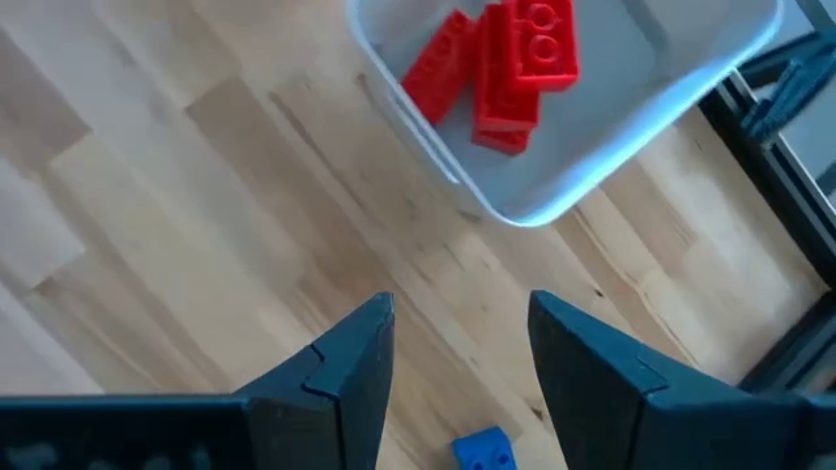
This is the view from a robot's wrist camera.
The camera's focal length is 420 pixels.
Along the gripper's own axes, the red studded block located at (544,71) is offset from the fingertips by 4.8 cm to the right, 5.9 cm up and 13.2 cm forward.
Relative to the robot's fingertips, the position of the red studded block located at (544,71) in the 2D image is higher.
